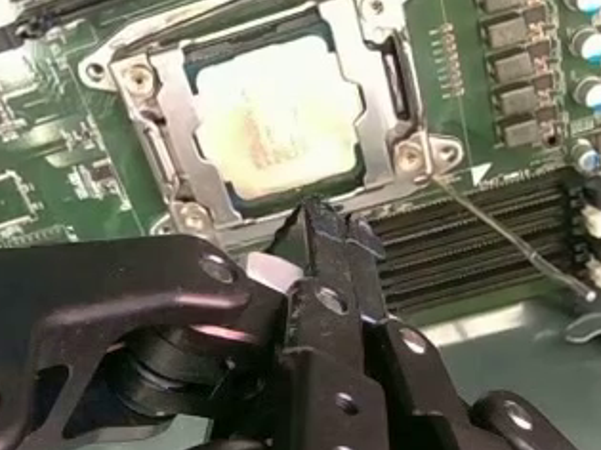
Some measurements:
Can you tell me whether the point at (390, 201) or the point at (197, 319) is closer to the camera? the point at (197, 319)
What distance separates the point at (390, 201) from the point at (73, 403)? approximately 16.5 centimeters
Estimate how far from the lens the point at (189, 134) is. approximately 22.5 centimeters
The point at (96, 237) is less than 40 centimeters from camera, true? yes
From the point at (96, 237), how far is the point at (521, 435)? approximately 17.1 centimeters
what depth is the point at (73, 403) at approximately 9.4 centimeters
